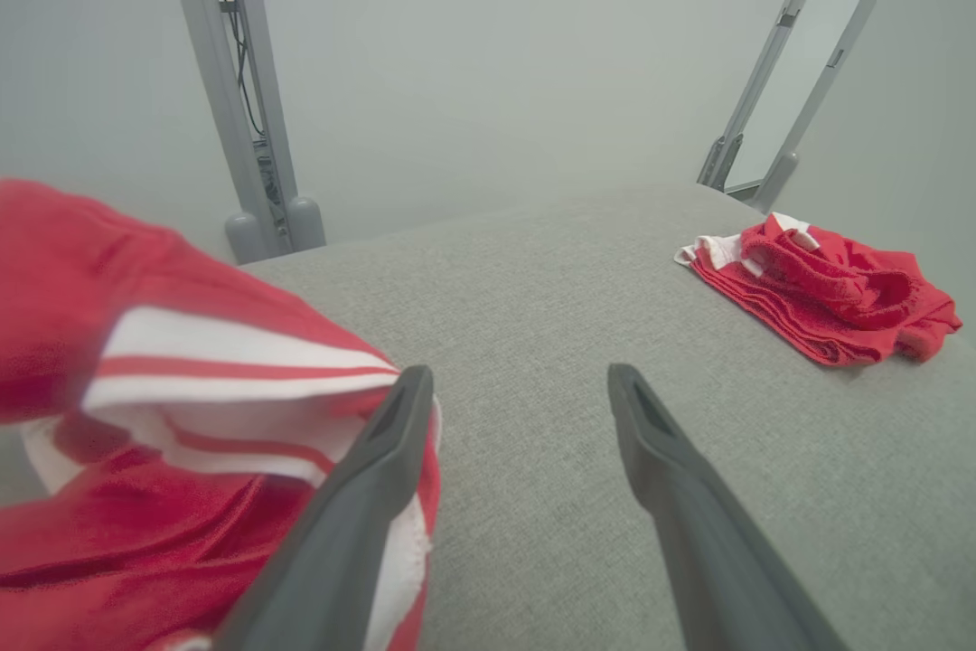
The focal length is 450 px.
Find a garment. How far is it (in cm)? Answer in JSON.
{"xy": [844, 297], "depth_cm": 29.6}
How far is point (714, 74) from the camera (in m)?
0.889
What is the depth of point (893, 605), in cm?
18.9
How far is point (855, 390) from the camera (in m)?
0.281
